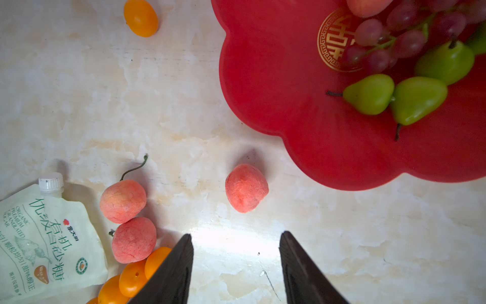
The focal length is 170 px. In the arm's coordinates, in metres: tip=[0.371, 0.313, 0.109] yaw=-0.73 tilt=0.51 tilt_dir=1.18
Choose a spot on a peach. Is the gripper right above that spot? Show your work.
Peach: pixel (247, 185)
Spot straight below the gripper: (246, 206)
Gap right in the picture ~ 0.000 m
Gap up in the picture ~ 0.018 m
Picture right, in the arm's axes = (cos(yaw), sin(yaw)) = (cos(-0.73), sin(-0.73)) = (0.745, -0.667)
Picture up, in the arm's axes = (-sin(yaw), cos(yaw)) = (0.667, 0.745)
Move = gap right * picture right + gap up * picture up = 0.000 * (0.745, -0.667) + 0.018 * (0.667, 0.745) = (0.012, 0.013) m
New position = tip + move = (0.371, 0.313) + (0.012, 0.013) = (0.383, 0.326) m
Distance to move = sqrt(0.012**2 + 0.013**2) = 0.018 m
Lined up (within 0.02 m)? 0.018 < 0.02, so yes
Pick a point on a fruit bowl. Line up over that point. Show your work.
Fruit bowl: pixel (287, 40)
Spot straight below the gripper: (246, 206)
Gap right in the picture ~ 0.039 m
Gap up in the picture ~ 0.150 m
Picture right, in the arm's axes = (cos(yaw), sin(yaw)) = (cos(-0.73), sin(-0.73)) = (0.745, -0.667)
Picture up, in the arm's axes = (-sin(yaw), cos(yaw)) = (0.667, 0.745)
Move = gap right * picture right + gap up * picture up = 0.039 * (0.745, -0.667) + 0.150 * (0.667, 0.745) = (0.129, 0.086) m
New position = tip + move = (0.371, 0.313) + (0.129, 0.086) = (0.500, 0.399) m
Distance to move = sqrt(0.129**2 + 0.086**2) = 0.155 m
Lined up before moving (within 0.02 m)? 0.155 >= 0.02, so no
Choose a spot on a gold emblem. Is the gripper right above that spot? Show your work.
Gold emblem: pixel (340, 24)
Spot straight below the gripper: (246, 206)
Gap right in the picture ~ 0.089 m
Gap up in the picture ~ 0.160 m
Picture right, in the arm's axes = (cos(yaw), sin(yaw)) = (cos(-0.73), sin(-0.73)) = (0.745, -0.667)
Picture up, in the arm's axes = (-sin(yaw), cos(yaw)) = (0.667, 0.745)
Move = gap right * picture right + gap up * picture up = 0.089 * (0.745, -0.667) + 0.160 * (0.667, 0.745) = (0.173, 0.060) m
New position = tip + move = (0.371, 0.313) + (0.173, 0.060) = (0.544, 0.373) m
Distance to move = sqrt(0.173**2 + 0.060**2) = 0.183 m
Lined up (within 0.02 m)? 0.183 >= 0.02, so no
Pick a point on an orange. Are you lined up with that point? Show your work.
Orange: pixel (139, 13)
Spot straight below the gripper: (246, 206)
Gap right in the picture ~ -0.108 m
Gap up in the picture ~ 0.175 m
Picture right, in the arm's axes = (cos(yaw), sin(yaw)) = (cos(-0.73), sin(-0.73)) = (0.745, -0.667)
Picture up, in the arm's axes = (-sin(yaw), cos(yaw)) = (0.667, 0.745)
Move = gap right * picture right + gap up * picture up = -0.108 * (0.745, -0.667) + 0.175 * (0.667, 0.745) = (0.036, 0.202) m
New position = tip + move = (0.371, 0.313) + (0.036, 0.202) = (0.407, 0.515) m
Distance to move = sqrt(0.036**2 + 0.202**2) = 0.205 m
Lined up (within 0.02 m)? 0.205 >= 0.02, so no
